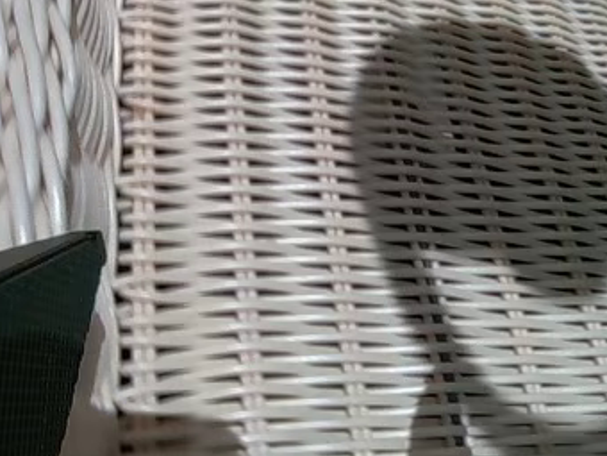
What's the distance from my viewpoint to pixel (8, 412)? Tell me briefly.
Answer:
8.1 centimeters from the camera.
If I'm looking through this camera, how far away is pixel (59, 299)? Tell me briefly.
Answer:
Approximately 9.4 centimeters.
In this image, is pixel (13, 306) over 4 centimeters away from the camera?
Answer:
yes
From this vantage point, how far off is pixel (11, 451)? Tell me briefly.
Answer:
Looks like 8.1 centimeters.
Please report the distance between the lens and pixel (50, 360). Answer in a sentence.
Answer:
I'd estimate 9.1 centimeters.
